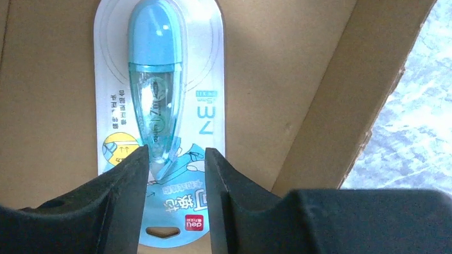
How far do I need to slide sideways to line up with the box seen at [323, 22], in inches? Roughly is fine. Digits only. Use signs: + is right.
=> 3
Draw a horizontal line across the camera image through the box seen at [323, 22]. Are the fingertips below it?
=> yes
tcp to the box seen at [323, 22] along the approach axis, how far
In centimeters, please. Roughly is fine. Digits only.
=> 6
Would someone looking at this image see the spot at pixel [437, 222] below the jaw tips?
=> yes
